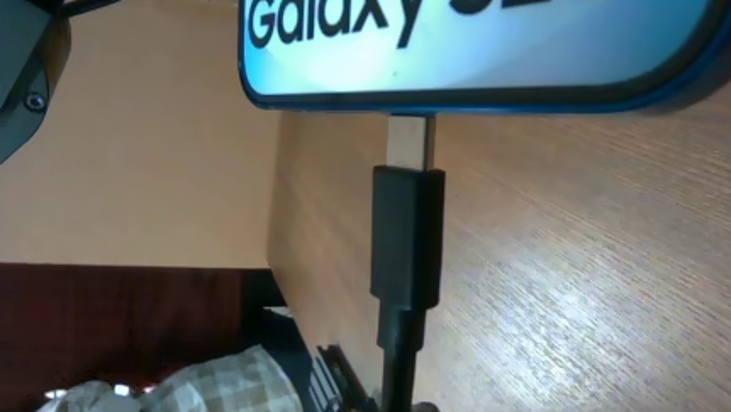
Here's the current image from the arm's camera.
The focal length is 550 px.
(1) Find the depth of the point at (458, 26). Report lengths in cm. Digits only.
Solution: 5.9
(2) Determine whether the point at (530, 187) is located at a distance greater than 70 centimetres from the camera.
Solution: Nope
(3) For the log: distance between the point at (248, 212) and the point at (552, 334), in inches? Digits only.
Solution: 26.8
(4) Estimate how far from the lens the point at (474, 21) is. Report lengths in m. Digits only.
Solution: 0.057
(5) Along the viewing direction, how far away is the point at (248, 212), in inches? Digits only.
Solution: 35.6
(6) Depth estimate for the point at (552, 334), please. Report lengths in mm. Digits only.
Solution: 290
